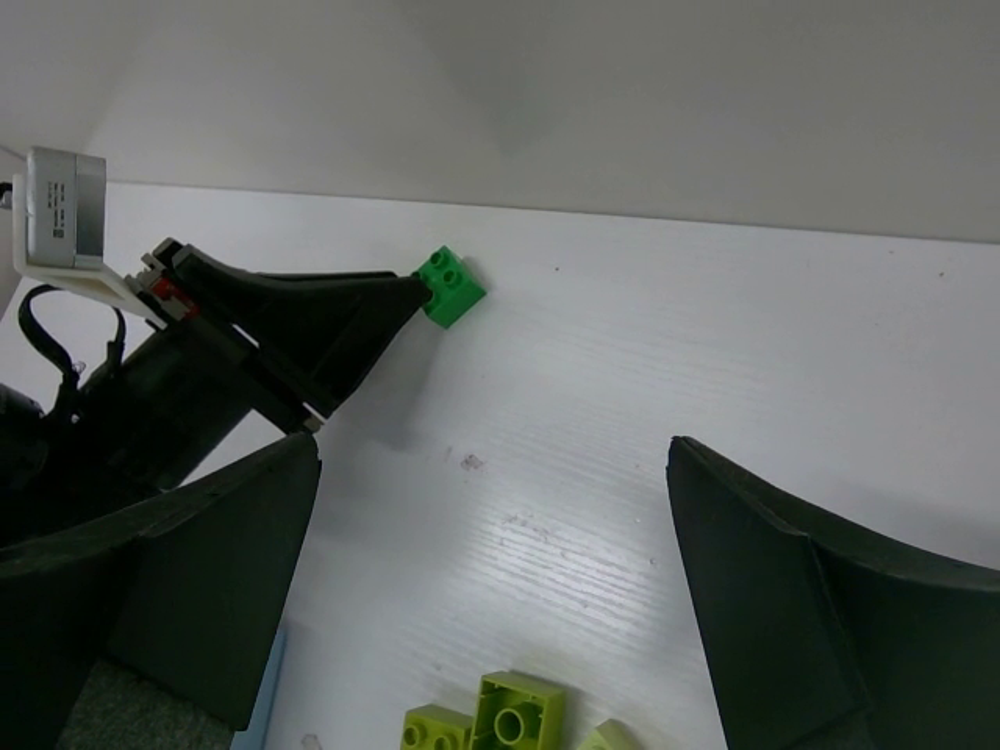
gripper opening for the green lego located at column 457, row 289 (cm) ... 3
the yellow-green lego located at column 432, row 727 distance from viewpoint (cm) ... 27
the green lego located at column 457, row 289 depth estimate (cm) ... 33
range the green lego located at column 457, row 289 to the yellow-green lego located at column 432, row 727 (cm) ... 21
